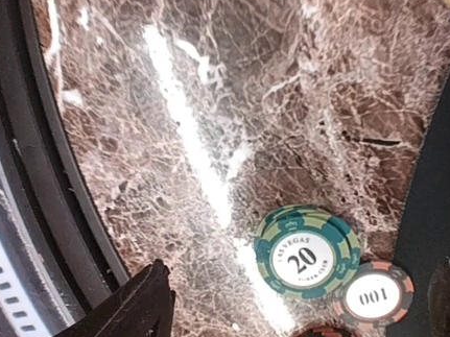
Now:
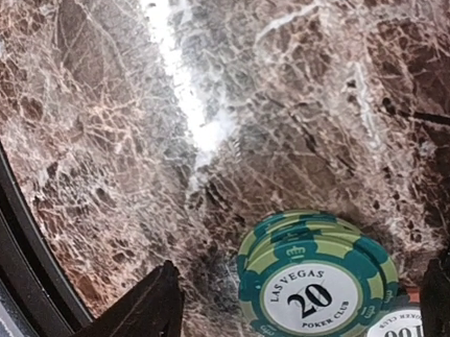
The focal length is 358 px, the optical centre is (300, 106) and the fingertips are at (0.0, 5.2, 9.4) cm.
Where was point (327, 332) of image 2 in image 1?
[315, 284]
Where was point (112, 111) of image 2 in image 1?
[170, 145]
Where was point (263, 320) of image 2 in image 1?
[272, 277]
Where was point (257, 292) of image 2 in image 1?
[268, 255]
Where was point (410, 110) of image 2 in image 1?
[360, 137]
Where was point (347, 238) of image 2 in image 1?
[323, 216]
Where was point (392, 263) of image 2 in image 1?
[355, 236]
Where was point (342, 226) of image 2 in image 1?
[321, 211]
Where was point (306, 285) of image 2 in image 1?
[299, 248]
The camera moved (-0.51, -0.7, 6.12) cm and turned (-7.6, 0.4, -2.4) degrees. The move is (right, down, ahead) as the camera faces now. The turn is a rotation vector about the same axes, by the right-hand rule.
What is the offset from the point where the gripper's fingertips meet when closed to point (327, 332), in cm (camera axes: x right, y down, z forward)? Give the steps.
Same point in image 1: (315, 284)
Lens distortion: too large to triangulate
Estimated depth ≈ 8.7 cm
Right of the camera ≈ 0.8 cm
Down from the camera ≈ 6.4 cm
From the fingertips = (right, down, depth) - fingertips = (0.8, 6.4, 8.7) - (0.0, 5.2, 9.4) = (0.8, 1.2, -0.7) cm
Would the fingertips close on that exact spot? yes
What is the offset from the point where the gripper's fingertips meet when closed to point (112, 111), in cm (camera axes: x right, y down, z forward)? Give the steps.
Same point in image 1: (170, 145)
Lens distortion: too large to triangulate
Estimated depth ≈ 9.7 cm
Right of the camera ≈ -5.6 cm
Down from the camera ≈ 0.2 cm
From the fingertips = (right, down, depth) - fingertips = (-5.6, 0.2, 9.7) - (0.0, 5.2, 9.4) = (-5.6, -5.0, 0.3) cm
Would the fingertips close on that exact spot? no
